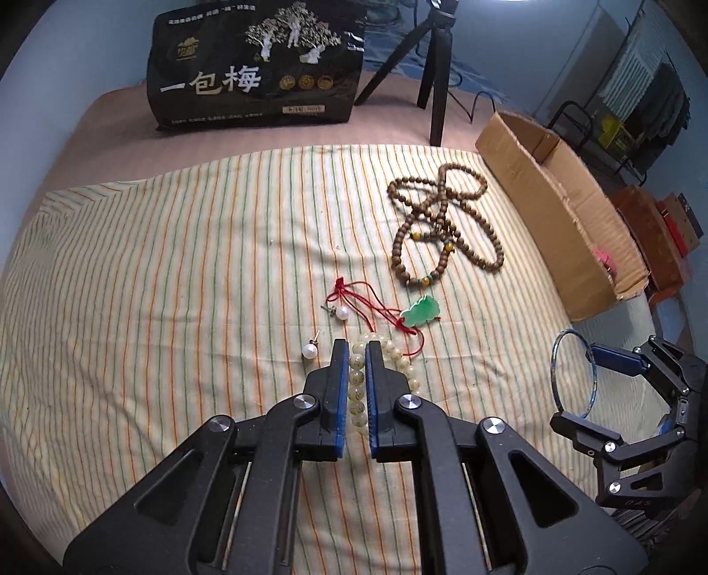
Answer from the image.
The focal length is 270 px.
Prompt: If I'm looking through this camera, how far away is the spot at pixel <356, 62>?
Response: About 221 millimetres

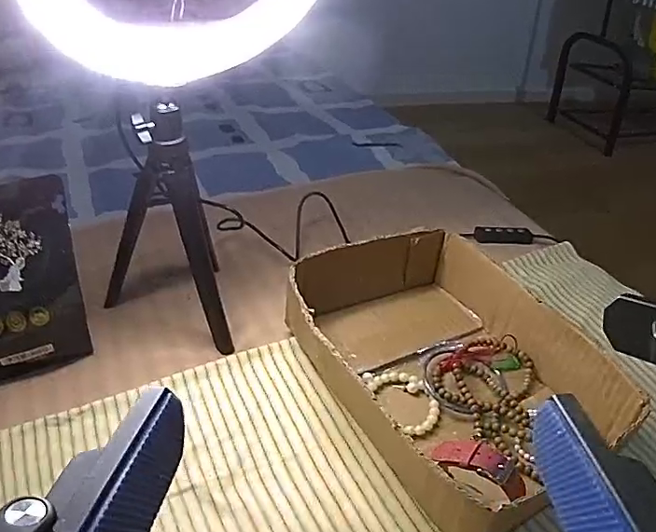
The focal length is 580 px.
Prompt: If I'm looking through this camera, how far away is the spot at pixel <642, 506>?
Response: About 78 millimetres

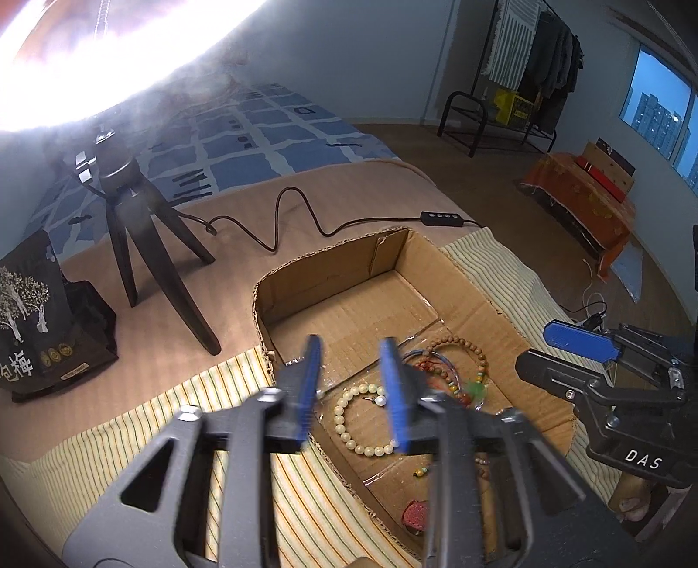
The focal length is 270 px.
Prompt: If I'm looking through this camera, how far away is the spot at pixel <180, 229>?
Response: About 217 millimetres

